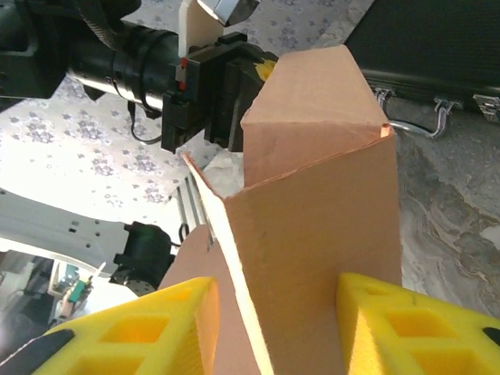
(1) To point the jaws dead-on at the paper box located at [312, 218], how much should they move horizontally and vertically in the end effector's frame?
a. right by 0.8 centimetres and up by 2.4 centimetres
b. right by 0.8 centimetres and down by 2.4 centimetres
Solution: a. right by 0.8 centimetres and up by 2.4 centimetres
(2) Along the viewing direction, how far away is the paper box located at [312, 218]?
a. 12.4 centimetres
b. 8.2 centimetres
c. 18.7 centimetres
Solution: b. 8.2 centimetres
